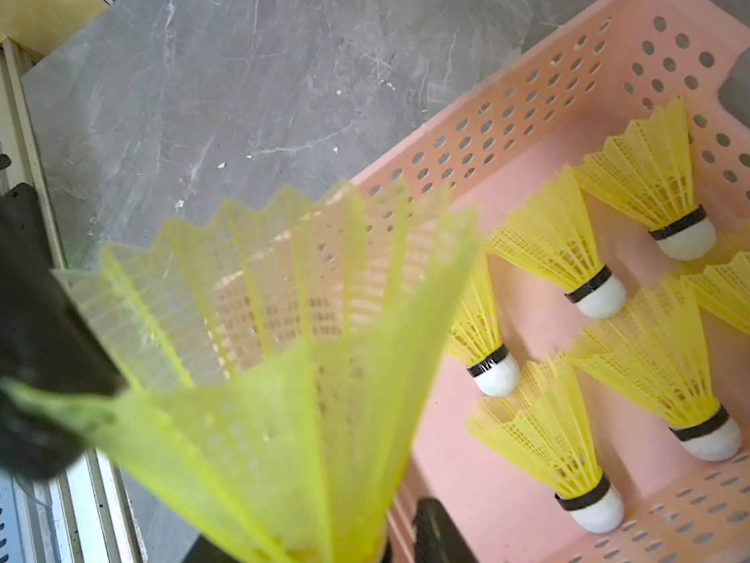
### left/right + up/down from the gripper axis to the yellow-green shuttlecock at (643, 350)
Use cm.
15.7 right; 4.6 down

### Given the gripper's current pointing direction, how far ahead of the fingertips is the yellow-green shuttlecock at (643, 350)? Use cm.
12.1

